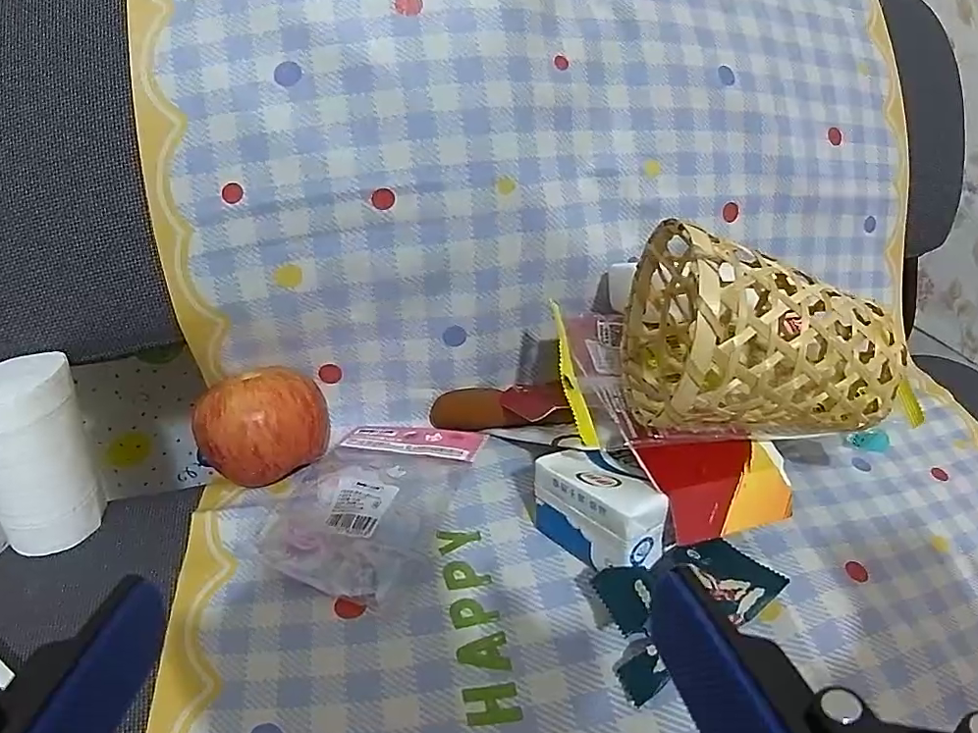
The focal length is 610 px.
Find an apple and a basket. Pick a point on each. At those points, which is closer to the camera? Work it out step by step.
Apple: pixel (262, 423), depth ~ 33.7 cm
Basket: pixel (737, 340), depth ~ 21.4 cm
Compare the depths: 21.4 < 33.7
Answer: basket
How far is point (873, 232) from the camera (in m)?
0.384
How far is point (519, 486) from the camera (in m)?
0.332
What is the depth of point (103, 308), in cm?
32.7
